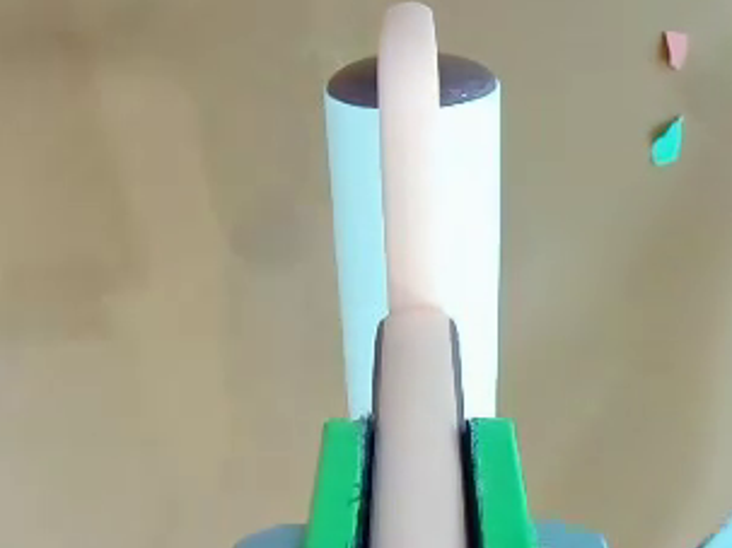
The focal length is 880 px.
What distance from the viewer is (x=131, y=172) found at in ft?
0.90

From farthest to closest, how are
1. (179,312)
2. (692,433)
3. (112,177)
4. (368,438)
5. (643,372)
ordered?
(692,433)
(643,372)
(179,312)
(112,177)
(368,438)

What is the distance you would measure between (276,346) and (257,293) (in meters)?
0.02

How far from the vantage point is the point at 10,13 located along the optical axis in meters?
0.24

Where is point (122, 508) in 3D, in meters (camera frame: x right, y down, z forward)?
(-0.088, 0.085, 0.301)

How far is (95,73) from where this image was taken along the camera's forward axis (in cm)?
25.9

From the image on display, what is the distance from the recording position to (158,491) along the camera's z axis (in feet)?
1.01

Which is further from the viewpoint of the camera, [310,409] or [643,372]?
[643,372]

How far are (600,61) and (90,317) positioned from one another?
0.26 meters

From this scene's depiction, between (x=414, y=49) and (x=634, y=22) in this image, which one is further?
(x=634, y=22)

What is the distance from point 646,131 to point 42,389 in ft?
1.02

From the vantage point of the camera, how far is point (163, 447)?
12.03 inches

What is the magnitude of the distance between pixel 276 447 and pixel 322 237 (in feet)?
0.27

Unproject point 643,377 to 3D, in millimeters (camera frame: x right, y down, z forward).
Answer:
(158, 60, 481)

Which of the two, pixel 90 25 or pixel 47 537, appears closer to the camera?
pixel 90 25

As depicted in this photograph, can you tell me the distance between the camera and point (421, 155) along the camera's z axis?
0.540 ft

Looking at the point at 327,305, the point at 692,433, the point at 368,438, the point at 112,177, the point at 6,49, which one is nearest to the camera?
the point at 368,438

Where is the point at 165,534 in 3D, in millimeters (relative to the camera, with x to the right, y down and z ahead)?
(-75, 98, 314)

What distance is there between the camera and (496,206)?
195 millimetres

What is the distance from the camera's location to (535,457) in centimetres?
43.7

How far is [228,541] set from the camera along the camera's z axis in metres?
0.33

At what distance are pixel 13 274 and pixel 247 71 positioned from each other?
0.10m

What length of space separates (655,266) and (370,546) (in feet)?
1.23
